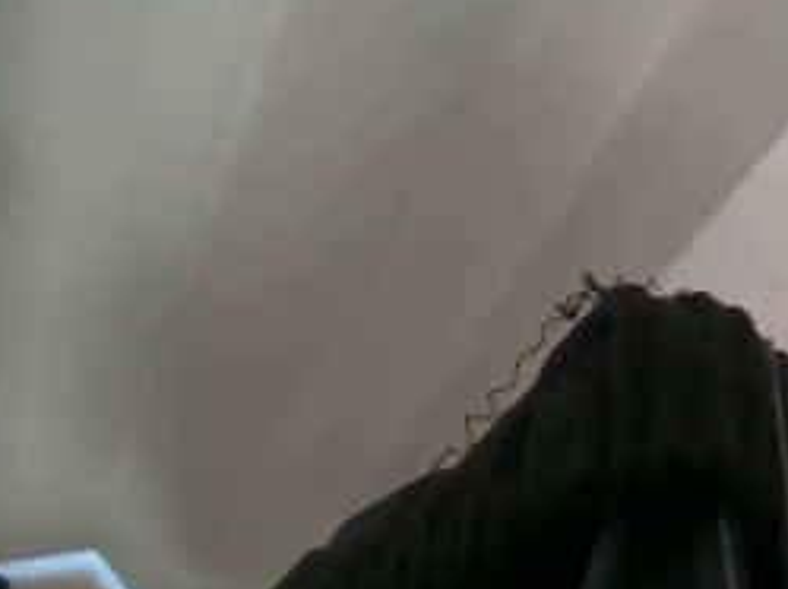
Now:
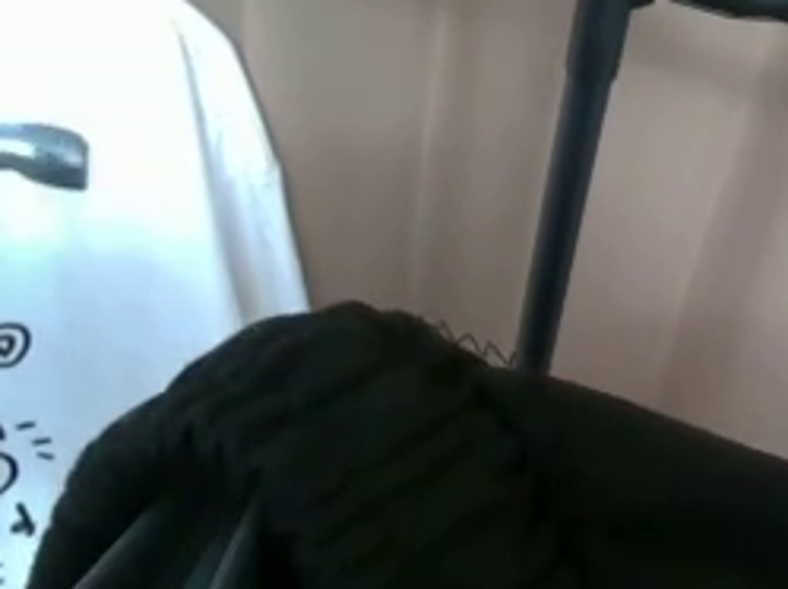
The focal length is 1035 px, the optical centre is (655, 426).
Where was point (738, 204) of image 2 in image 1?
out of view
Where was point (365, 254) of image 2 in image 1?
out of view
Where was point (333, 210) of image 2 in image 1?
out of view
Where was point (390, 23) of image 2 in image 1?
out of view
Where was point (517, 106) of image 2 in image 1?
out of view
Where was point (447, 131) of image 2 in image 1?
out of view
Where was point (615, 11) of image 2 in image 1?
out of view
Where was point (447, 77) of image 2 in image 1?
out of view
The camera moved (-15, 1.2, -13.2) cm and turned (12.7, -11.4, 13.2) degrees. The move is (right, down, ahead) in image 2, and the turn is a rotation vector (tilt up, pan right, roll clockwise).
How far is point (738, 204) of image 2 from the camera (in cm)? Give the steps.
In image 1: out of view, so can't triangulate
Depth ≈ 71.7 cm
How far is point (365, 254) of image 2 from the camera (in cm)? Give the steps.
In image 1: out of view, so can't triangulate
Depth ≈ 76.0 cm
